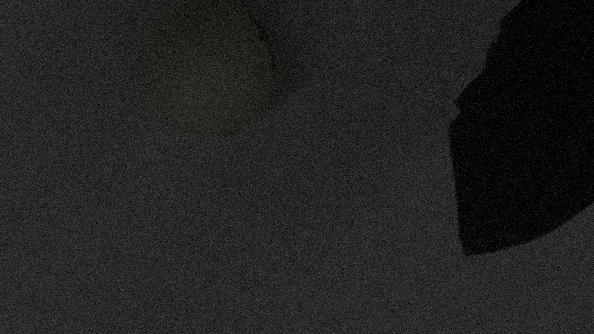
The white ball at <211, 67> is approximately 3.8 cm in width.
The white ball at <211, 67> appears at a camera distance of 15.8 cm.
